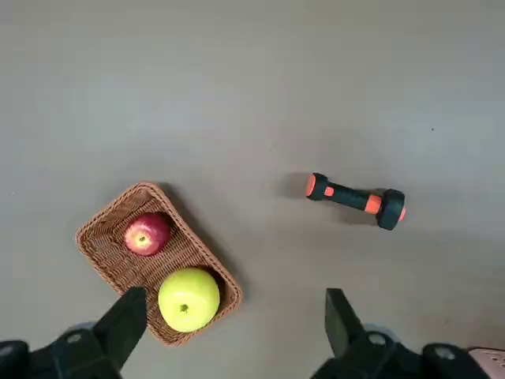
**What is the distance between the camera and the scanner near (x=357, y=200)?
[A] 246 mm [B] 530 mm**
B

**Lateral offset, tool tip to the scanner near (x=357, y=200)?
[A] left: 181 mm [B] right: 181 mm**
B

